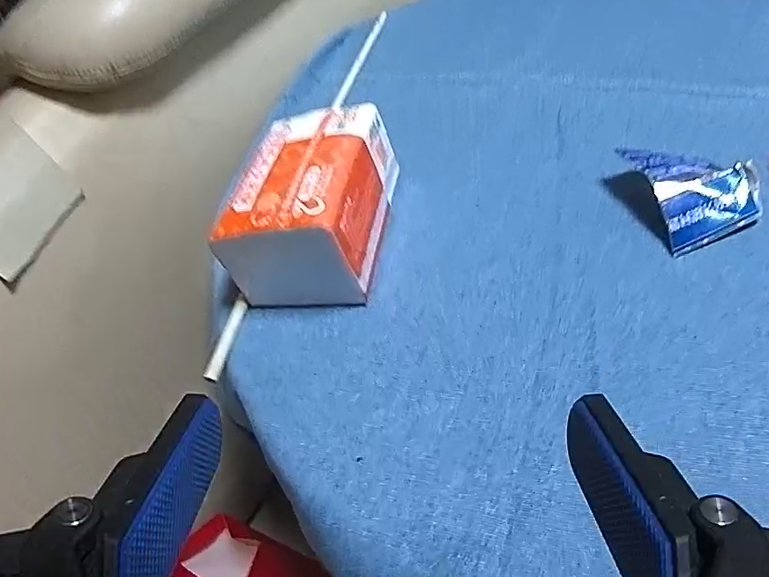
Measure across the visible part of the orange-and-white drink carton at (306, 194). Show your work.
Actual span ≈ 13.8 cm
Endpoints: (278, 305), (328, 108)
Apparent span = sqrt((328 - 278)^2 + (305 - 108)^2) = 203 px
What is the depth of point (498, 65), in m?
0.497
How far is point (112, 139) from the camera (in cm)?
42.8
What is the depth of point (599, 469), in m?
0.092
